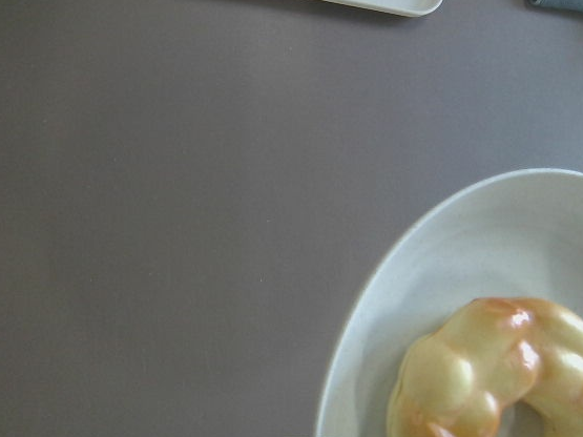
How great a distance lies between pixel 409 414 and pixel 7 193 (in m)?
0.259

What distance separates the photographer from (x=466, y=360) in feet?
0.538

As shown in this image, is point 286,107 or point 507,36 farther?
point 507,36

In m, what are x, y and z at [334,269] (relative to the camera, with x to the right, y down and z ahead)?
(0.032, 0.038, 0.370)

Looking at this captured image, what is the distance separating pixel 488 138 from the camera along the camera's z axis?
0.437 m

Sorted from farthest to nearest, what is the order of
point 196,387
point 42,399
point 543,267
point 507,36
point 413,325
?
1. point 507,36
2. point 196,387
3. point 42,399
4. point 543,267
5. point 413,325

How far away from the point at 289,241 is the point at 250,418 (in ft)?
0.412

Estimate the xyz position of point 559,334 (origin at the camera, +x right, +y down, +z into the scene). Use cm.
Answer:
(9.8, 4.3, 18.3)

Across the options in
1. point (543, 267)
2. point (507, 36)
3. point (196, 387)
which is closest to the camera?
point (543, 267)

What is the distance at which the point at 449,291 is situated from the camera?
7.13 inches

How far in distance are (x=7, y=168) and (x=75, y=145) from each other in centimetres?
4.1

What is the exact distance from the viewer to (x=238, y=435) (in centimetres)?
33.4

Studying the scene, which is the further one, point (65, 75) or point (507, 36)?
point (507, 36)

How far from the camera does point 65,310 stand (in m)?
0.299

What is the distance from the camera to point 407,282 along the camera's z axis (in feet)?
0.558

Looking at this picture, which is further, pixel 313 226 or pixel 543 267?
pixel 313 226

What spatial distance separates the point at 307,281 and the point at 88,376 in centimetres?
15.9

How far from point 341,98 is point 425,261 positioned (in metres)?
0.236

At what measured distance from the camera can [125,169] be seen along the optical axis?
1.043 feet

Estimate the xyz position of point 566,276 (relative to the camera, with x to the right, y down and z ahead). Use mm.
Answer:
(114, 24, 207)

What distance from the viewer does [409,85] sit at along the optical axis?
1.338 ft

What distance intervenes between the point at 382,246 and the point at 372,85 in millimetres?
129

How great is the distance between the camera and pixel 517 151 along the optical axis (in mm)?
448
